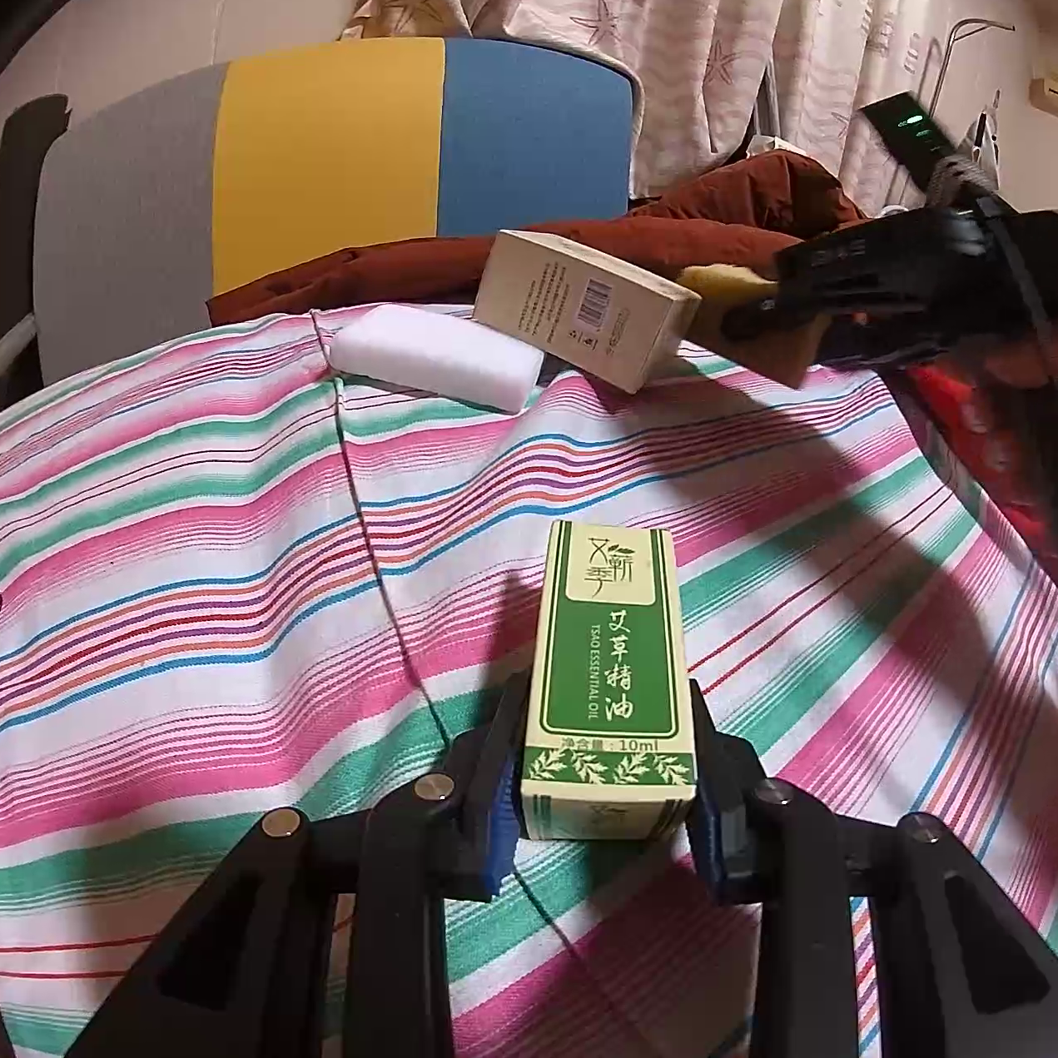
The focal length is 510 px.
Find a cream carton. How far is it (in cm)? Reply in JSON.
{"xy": [609, 740], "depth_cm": 8.9}
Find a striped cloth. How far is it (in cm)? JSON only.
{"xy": [267, 574], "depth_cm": 13.9}
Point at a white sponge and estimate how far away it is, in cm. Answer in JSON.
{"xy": [401, 345], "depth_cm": 20.5}
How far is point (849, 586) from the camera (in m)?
0.181
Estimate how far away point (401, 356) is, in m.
0.204
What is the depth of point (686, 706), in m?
0.094
